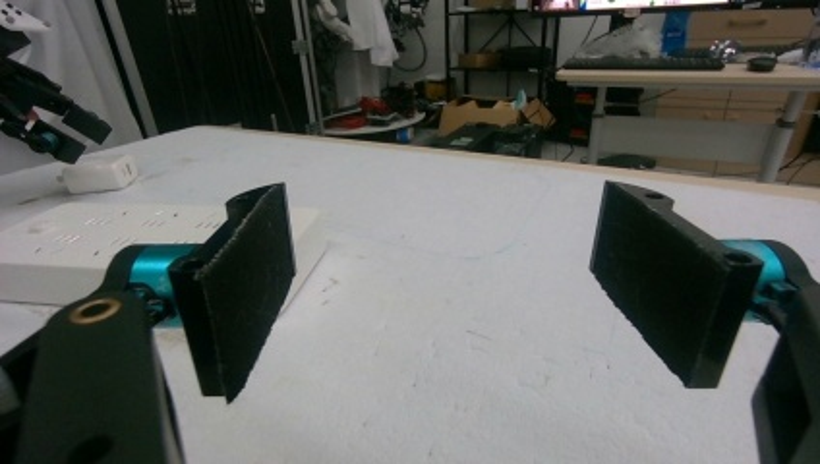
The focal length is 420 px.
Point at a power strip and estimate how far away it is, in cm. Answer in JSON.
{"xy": [97, 242], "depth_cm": 26.4}
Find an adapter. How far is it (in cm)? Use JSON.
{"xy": [99, 174], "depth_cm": 42.2}
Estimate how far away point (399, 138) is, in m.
3.062
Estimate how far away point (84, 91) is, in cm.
147.5
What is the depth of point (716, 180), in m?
0.383
